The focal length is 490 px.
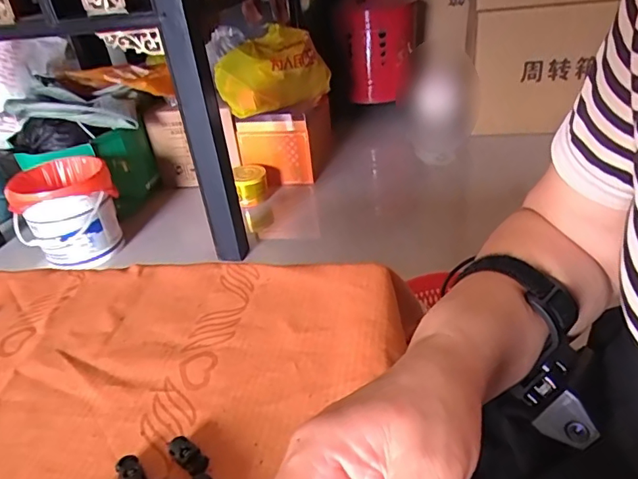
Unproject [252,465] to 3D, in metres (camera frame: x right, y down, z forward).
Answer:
(-0.040, 0.137, 0.299)

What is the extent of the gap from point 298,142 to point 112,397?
1534 mm

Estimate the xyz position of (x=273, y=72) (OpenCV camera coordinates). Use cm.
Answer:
(-15.1, -56.0, 165.5)

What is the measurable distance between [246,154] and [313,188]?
0.275 m

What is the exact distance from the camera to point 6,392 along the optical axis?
37.4cm

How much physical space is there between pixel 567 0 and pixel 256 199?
133.6cm

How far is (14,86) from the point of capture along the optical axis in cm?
168.8

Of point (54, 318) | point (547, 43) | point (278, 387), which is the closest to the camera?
point (278, 387)

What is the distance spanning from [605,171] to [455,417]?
17.1 centimetres

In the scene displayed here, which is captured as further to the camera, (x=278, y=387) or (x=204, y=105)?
(x=204, y=105)

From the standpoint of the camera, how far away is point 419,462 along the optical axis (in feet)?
0.559

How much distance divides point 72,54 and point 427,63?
1.514 metres

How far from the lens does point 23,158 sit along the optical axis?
4.812 feet

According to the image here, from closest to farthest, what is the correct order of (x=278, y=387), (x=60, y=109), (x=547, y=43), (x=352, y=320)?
(x=278, y=387) → (x=352, y=320) → (x=60, y=109) → (x=547, y=43)

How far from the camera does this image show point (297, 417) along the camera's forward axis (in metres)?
0.325

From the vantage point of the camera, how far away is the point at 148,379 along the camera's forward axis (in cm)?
37.1

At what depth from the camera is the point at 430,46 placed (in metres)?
2.322

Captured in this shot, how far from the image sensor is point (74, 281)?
49.3cm

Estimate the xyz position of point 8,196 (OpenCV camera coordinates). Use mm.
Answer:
(-811, -112, 1286)

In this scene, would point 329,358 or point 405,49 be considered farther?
point 405,49

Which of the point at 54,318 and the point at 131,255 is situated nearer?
the point at 54,318

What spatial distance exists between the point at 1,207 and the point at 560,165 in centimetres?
176.5

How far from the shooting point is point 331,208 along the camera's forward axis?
1.891 meters
